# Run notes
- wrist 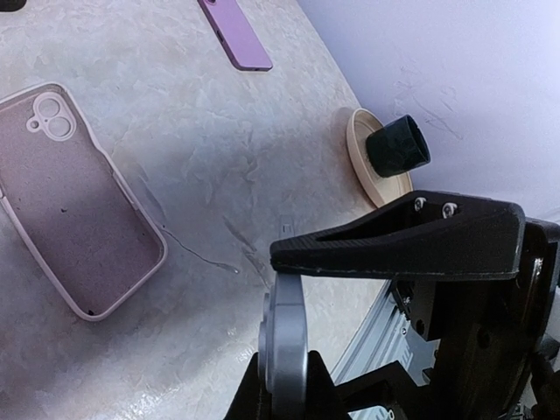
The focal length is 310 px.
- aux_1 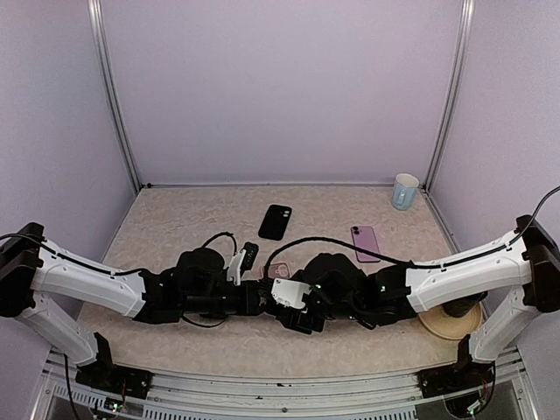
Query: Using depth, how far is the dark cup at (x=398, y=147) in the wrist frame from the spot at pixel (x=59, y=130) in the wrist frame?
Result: 444 mm
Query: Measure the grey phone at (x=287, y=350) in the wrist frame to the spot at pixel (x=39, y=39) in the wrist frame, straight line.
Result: 271 mm
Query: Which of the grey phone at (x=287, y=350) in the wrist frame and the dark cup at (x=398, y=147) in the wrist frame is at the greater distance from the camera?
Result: The dark cup
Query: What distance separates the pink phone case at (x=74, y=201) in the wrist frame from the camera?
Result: 165 mm
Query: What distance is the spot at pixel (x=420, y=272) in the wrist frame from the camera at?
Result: 83 mm
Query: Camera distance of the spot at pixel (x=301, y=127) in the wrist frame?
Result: 382 mm
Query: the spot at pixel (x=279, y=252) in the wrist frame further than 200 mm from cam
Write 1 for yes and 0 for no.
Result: 0
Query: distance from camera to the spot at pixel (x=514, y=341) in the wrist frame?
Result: 81 mm
